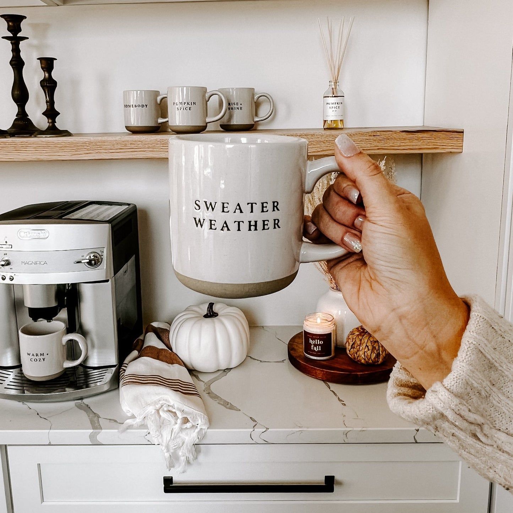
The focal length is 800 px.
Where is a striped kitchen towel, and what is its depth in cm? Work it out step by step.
Pixel: (162, 397)
Endpoints: (146, 328), (185, 468)
Size in pixels = √((185 - 146)² + (468 - 328)²) = 145 px
Real size ≈ 24.7 cm
Distance from the camera = focal length · real size / size in pixels = 800 · 24.7 / 145 = 136.3 cm
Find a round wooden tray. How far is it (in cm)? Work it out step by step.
Pixel: (337, 366)
Endpoints: (288, 356), (389, 375)
Size in pixels = √((389 - 288)² + (375 - 356)²) = 103 px
Real size ≈ 19.1 cm
Distance from the camera = focal length · real size / size in pixels = 800 · 19.1 / 103 = 148.3 cm
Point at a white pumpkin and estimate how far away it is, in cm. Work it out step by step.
Pixel: (210, 336)
Endpoints: (169, 336), (248, 336)
Size in pixels = 248 - 169 = 79 px
Real size ≈ 15.2 cm
Distance from the camera = focal length · real size / size in pixels = 800 · 15.2 / 79 = 153.9 cm
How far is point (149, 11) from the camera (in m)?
1.617
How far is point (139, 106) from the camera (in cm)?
151.4
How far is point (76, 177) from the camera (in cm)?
170.2
